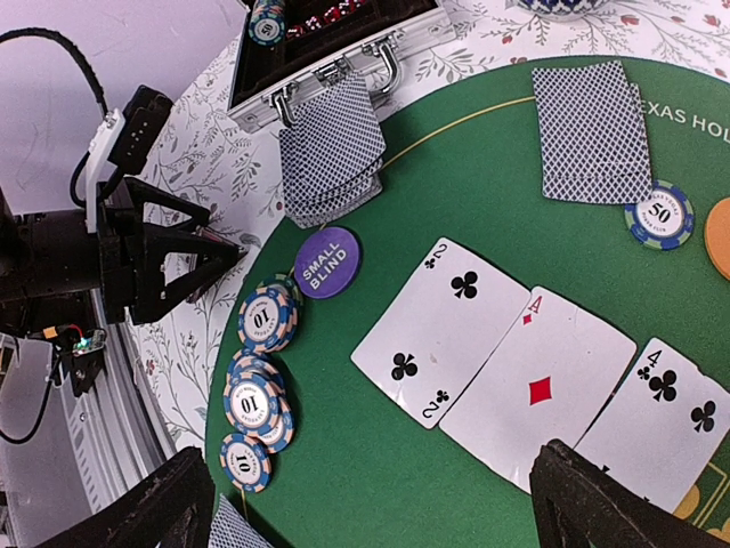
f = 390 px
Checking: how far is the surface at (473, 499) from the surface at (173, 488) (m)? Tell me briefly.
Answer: The distance of the surface at (473, 499) from the surface at (173, 488) is about 0.140 m.
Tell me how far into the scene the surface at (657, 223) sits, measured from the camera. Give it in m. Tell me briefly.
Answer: From the viewpoint of this photo, the surface at (657, 223) is 0.158 m away.
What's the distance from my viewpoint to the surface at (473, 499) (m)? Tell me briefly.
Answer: Along the camera's viewing axis, the surface at (473, 499) is 0.159 m out.
